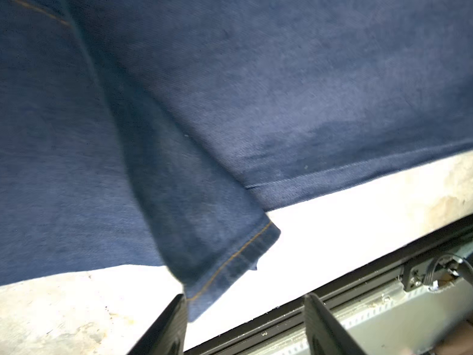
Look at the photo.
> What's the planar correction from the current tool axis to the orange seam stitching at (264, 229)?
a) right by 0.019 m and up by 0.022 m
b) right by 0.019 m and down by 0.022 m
b
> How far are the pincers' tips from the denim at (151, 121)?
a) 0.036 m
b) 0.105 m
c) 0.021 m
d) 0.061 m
b
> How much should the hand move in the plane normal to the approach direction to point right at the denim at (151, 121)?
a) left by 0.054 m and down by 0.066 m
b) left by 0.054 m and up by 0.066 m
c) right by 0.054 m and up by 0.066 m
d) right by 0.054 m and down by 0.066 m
b
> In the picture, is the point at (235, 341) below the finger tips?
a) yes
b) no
a
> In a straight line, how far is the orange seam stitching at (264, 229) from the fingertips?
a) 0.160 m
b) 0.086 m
b
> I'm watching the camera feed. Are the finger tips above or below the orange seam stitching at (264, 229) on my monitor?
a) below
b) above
a
